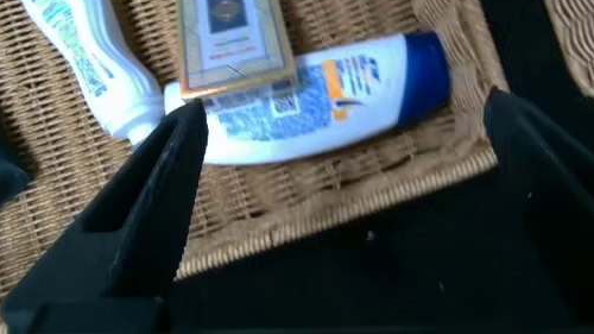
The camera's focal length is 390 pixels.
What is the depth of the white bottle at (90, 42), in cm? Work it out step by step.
Physical size ≈ 3.8 cm
Endpoints: (65, 59), (119, 25)
Size in pixels = sqrt((119 - 65)^2 + (59 - 25)^2) = 64 px
Distance from the camera = focal length * physical size / size in pixels = 390 * 3.8 / 64 = 23.2 cm
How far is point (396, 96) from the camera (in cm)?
22.4
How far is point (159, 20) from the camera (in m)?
0.27
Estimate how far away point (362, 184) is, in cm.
24.3
